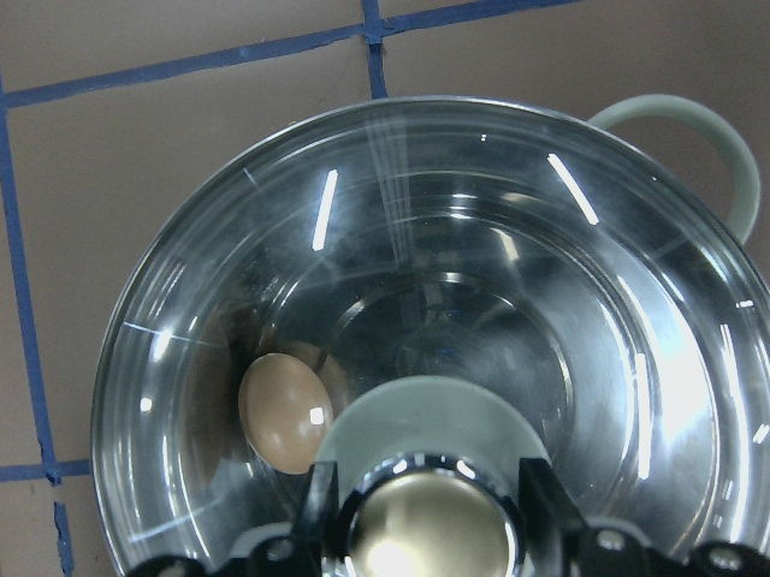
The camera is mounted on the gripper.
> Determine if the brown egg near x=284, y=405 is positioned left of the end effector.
Yes.
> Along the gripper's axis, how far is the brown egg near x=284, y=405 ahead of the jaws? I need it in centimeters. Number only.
10.3
